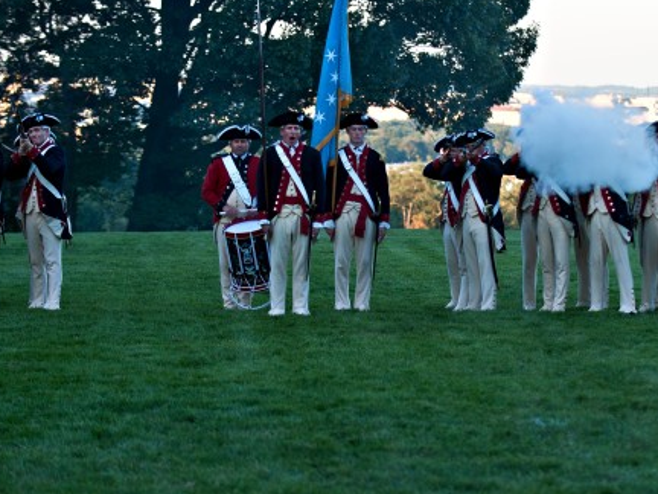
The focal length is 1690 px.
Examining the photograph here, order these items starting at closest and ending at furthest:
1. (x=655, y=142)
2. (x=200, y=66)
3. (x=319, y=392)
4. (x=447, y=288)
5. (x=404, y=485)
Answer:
(x=404, y=485)
(x=319, y=392)
(x=655, y=142)
(x=447, y=288)
(x=200, y=66)

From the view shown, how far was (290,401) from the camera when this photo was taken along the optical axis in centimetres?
1094

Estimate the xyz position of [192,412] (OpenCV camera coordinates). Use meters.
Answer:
(-0.85, 1.03, 10.54)

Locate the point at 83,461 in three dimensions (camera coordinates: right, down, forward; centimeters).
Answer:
(-132, 115, 906)

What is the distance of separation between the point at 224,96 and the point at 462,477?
36842 millimetres

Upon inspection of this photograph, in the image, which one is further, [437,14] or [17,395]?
[437,14]

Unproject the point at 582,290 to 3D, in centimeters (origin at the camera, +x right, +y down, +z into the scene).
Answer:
(264, 45, 1759)

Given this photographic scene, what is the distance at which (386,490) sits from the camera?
27.0ft

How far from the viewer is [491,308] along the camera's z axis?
680 inches

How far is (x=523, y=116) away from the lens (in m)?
17.1

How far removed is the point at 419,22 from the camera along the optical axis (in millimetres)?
45690

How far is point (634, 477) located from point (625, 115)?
8564 millimetres

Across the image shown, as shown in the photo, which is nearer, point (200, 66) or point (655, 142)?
point (655, 142)

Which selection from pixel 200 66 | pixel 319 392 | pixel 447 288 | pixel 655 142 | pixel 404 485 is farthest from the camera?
pixel 200 66

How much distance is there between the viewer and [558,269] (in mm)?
16957

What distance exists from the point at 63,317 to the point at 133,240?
16081mm

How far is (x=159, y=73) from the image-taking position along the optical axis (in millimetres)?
45993

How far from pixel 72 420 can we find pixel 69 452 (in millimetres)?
1042

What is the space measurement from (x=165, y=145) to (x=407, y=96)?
7.14 meters

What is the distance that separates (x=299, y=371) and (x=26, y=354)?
2.52 metres

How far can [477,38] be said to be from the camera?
149 ft

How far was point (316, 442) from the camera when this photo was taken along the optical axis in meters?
9.49
